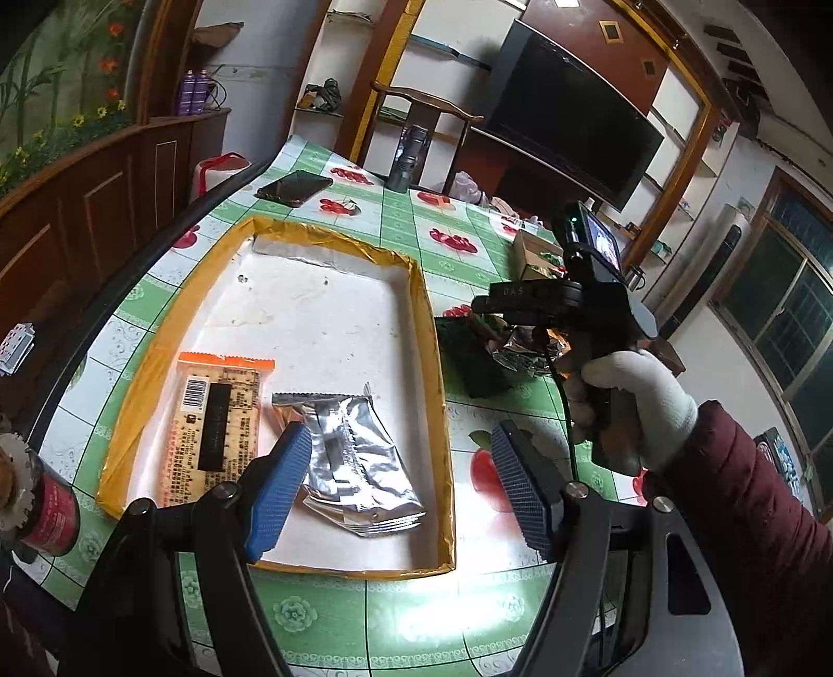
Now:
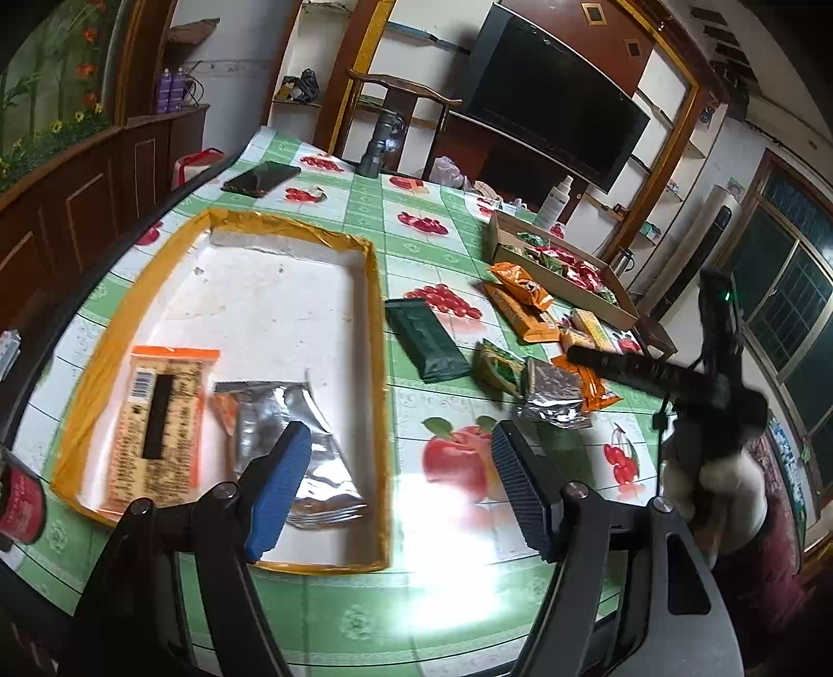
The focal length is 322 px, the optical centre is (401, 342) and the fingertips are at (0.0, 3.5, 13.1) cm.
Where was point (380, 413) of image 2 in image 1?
[440, 427]
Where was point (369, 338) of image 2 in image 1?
[419, 354]
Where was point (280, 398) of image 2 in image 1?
[345, 410]
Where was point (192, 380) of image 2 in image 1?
[250, 390]
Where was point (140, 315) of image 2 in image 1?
[188, 321]
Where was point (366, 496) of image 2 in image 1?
[426, 505]
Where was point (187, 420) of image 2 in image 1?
[247, 431]
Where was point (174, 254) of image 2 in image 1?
[221, 260]
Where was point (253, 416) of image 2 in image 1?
[318, 429]
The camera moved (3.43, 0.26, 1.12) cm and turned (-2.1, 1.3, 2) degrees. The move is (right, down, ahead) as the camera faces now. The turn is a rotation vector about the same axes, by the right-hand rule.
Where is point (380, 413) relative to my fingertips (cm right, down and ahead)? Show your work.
In image 1: (440, 427)
Lens distortion: small
With the camera's turn undone = (440, 427) rotated by (2.1, -1.3, -2) degrees = (435, 413)
Disparity in x = 435 − 380 = 55 px
Pixels from centre = 435 − 401 = 34 px
Depth = (focal length × move right − pixels from centre × move ahead) ÷ disparity = (322 × 3.43 − 34 × 1.12) ÷ 55 = (1104.46 − 38.08) ÷ 55 = 1066.38 ÷ 55 = 19.4 cm
Right of the camera ≈ -1.3 cm
Down from the camera ≈ 4.4 cm
Offset = (right, down, depth) − fingertips = (-1.3, 4.4, 19.4) − (0.0, 3.5, 13.1) = (-1.3, 0.9, 6.3) cm
Between the fingers? no
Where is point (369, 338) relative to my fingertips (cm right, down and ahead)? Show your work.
In image 1: (419, 354)
Lens distortion: small
With the camera's turn undone = (419, 354) rotated by (2.1, -1.3, -2) degrees = (412, 342)
Disparity in x = 412 − 369 = 43 px
Pixels from centre = 412 − 401 = 11 px
Depth = (focal length × move right − pixels from centre × move ahead) ÷ disparity = (322 × 3.43 − 11 × 1.12) ÷ 43 = (1104.46 − 12.32) ÷ 43 = 1092.14 ÷ 43 = 25.4 cm
Right of the camera = (x − centre x) × depth ÷ focal length = (369 − 401) × 25.4 ÷ 322 = -2.5 cm
Down from the camera = (y − centre y) × depth ÷ focal length = (338 − 342) × 25.4 ÷ 322 = -0.3 cm
Offset = (right, down, depth) − fingertips = (-2.5, -0.3, 25.4) − (0.0, 3.5, 13.1) = (-2.5, -3.8, 12.3) cm
Between the fingers? no
